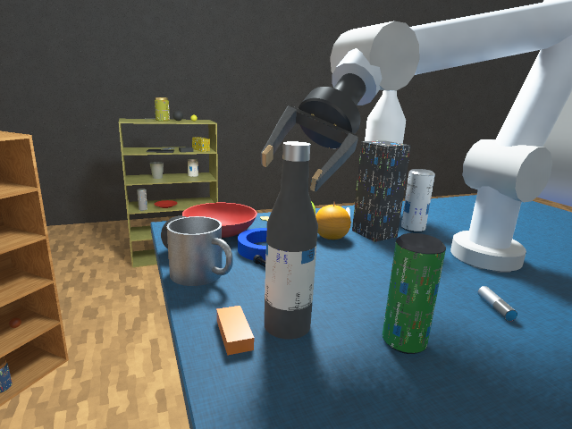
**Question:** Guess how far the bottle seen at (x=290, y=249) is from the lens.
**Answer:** Approx. 0.417 m.

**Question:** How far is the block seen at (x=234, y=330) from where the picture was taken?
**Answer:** Approx. 0.438 m.

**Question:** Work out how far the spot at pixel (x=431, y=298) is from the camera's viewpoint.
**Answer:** Approx. 0.413 m.

